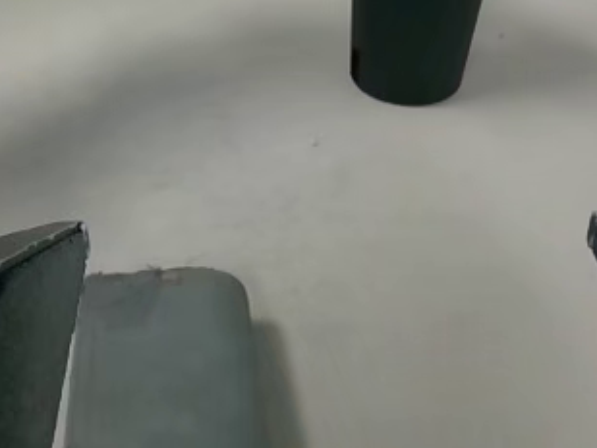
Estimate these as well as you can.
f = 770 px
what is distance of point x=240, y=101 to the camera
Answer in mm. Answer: about 378 mm
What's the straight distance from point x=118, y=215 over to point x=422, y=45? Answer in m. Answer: about 0.160 m
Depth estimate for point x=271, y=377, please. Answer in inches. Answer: about 9.8 in
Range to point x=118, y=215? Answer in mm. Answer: about 313 mm
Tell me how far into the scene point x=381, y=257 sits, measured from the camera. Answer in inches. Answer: about 11.7 in
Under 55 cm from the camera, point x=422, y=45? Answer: yes
